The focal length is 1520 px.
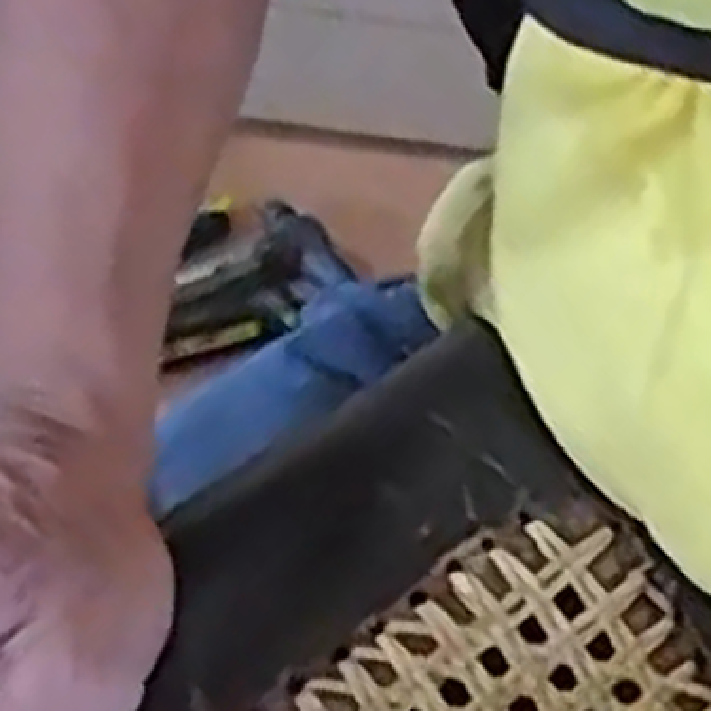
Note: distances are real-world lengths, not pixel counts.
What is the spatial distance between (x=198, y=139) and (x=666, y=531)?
0.523 feet

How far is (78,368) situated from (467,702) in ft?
0.39

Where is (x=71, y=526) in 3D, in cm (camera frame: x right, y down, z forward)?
(-6.1, 3.7, 33.3)

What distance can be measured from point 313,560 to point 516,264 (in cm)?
9.6

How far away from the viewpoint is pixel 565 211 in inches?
15.02

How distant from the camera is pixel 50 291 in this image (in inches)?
14.53

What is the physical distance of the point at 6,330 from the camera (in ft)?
1.22

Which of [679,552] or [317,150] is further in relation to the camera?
[317,150]

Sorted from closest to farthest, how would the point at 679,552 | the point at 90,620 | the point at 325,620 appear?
the point at 90,620 < the point at 679,552 < the point at 325,620

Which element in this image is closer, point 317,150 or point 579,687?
point 579,687

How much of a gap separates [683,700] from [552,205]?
0.13 m

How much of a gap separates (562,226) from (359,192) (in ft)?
1.09

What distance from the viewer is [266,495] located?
0.41 metres

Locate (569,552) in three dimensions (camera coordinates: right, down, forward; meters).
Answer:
(0.054, 0.049, 0.381)

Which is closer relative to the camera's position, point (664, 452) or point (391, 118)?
point (664, 452)

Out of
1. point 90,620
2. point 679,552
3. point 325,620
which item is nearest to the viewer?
point 90,620

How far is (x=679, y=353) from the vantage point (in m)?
0.33

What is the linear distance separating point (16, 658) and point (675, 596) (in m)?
0.17

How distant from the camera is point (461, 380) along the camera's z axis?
438 millimetres

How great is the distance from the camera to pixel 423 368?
44.3 cm

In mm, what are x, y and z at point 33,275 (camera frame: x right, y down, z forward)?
(-79, -20, 373)

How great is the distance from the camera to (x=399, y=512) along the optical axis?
41.7 cm

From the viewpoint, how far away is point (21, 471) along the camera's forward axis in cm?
34.1
